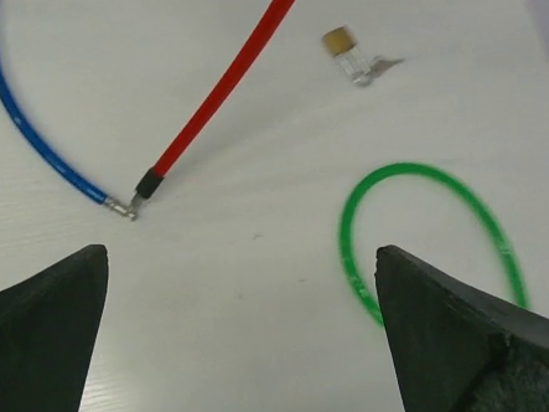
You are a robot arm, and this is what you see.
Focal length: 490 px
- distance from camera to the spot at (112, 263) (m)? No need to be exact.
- 0.43 m or so.
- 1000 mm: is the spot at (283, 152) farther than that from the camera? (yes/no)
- No
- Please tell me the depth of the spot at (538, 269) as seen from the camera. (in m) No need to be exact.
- Close to 0.54 m.
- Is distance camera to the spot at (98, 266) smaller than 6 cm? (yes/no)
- No
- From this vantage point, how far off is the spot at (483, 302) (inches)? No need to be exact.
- Close to 4 in.
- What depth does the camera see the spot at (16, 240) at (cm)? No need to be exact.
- Roughly 41 cm.
